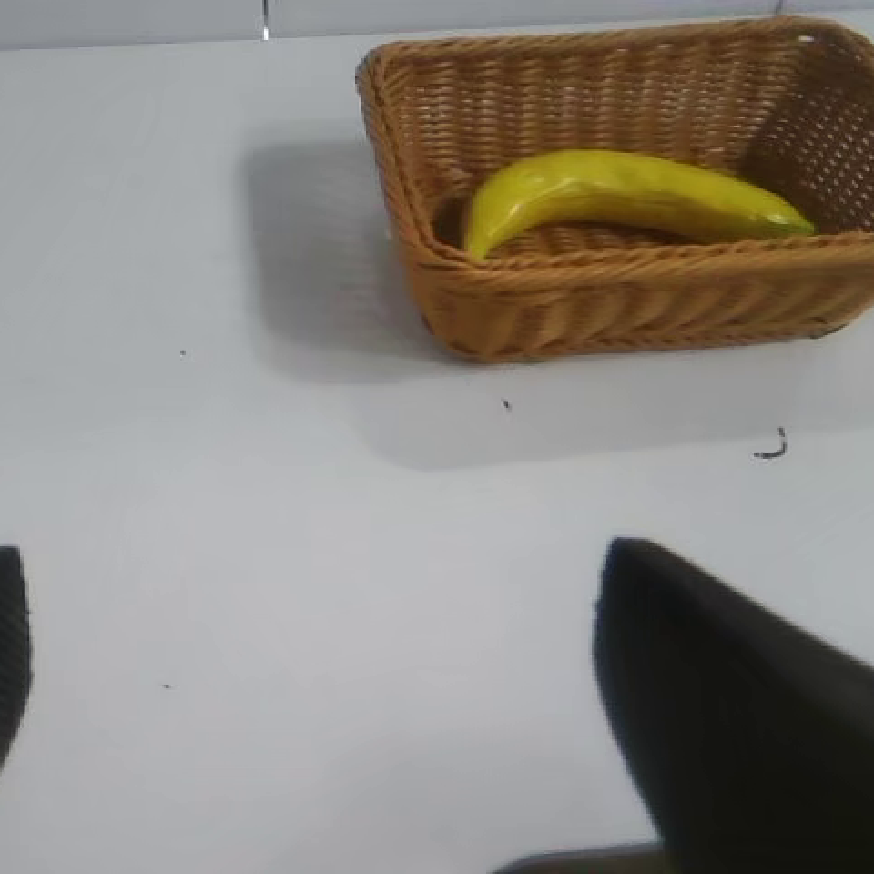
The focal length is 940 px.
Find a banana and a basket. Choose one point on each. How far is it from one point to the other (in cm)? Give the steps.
Banana: pixel (701, 204), depth ≈ 45.5 cm
Basket: pixel (778, 101), depth ≈ 49.9 cm
Gap in the image plane ≈ 8.6 cm
Depth gap = 49.9 - 45.5 = 4.4 cm
Total distance = √(gap in the image plane² + depth gap²) = √(8.6² + 4.4²) = 9.7 cm
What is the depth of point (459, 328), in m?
0.403
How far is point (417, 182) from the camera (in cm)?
48.9
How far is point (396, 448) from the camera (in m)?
0.405
